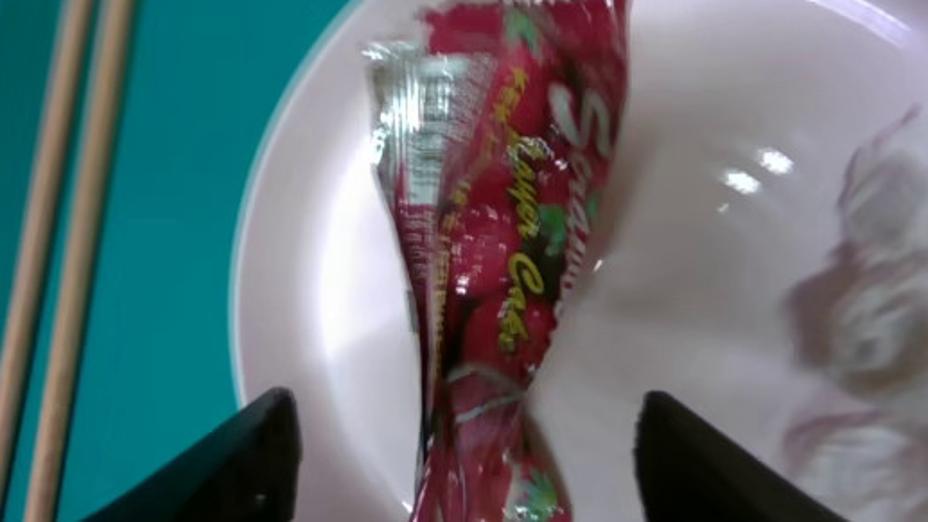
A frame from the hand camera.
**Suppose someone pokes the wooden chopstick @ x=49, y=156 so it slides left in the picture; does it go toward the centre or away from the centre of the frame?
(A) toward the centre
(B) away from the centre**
B

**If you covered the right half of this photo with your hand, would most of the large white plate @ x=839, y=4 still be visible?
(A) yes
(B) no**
B

